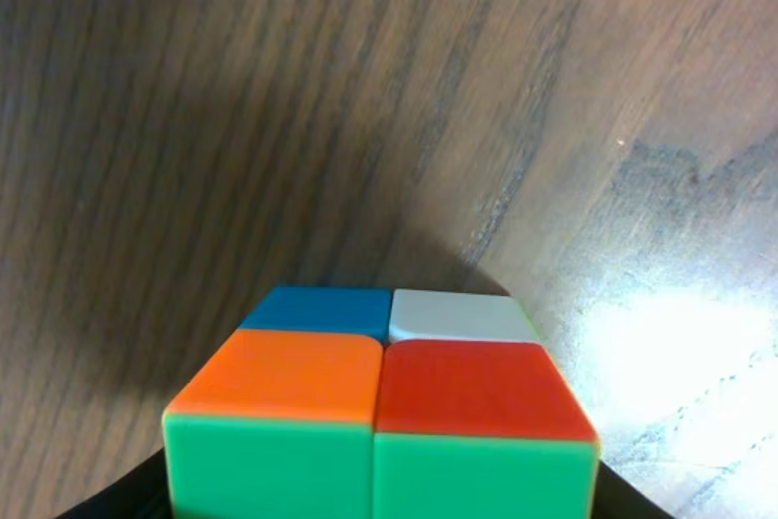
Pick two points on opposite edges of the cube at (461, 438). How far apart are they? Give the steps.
Actual size: about 2.5 cm
Endpoints: (376, 438), (596, 438)
Apparent size = 596 - 376 = 220 px
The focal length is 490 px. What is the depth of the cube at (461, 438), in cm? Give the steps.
Depth = focal length * actual size / apparent size = 490 * 2.5 / 220 = 5.6 cm
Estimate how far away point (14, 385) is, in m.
0.11
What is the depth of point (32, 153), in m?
0.10
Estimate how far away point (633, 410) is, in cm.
10.2
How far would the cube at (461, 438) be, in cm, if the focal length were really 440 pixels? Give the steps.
Depth = focal length * actual size / apparent size = 440 * 2.5 / 220 = 5.0 cm
